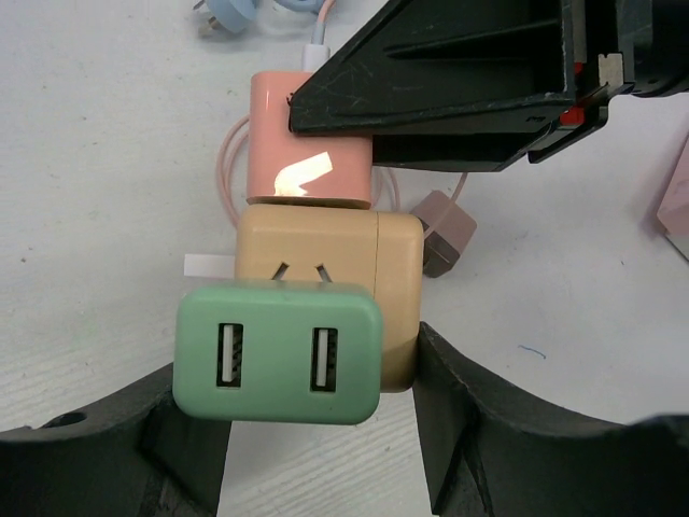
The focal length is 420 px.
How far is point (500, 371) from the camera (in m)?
0.284
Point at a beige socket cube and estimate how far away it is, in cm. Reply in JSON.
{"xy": [371, 250], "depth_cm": 12.7}
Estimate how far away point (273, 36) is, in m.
0.309
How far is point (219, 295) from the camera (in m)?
0.082
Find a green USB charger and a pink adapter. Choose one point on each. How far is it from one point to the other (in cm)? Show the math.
Green USB charger: at (271, 350), depth ≈ 8.1 cm
Pink adapter: at (314, 171), depth ≈ 13.3 cm
Offset across the image ≈ 4.6 cm
Depth offset = 13.3 - 8.1 = 5.2 cm
Straight-line distance = sqrt(offset across the image^2 + depth offset^2) = sqrt(4.6^2 + 5.2^2) = 6.9 cm
